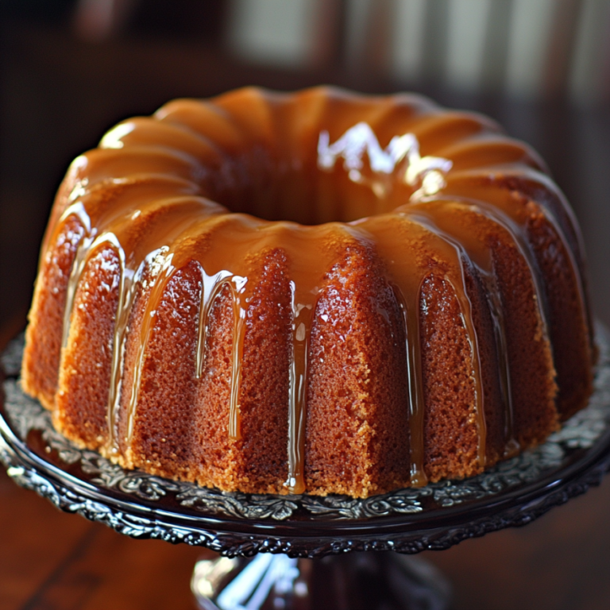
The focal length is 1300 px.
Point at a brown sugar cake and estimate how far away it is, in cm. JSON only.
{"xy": [308, 294], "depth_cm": 54.1}
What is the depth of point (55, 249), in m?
0.59
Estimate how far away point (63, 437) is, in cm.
57.8
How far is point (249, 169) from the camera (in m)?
0.67
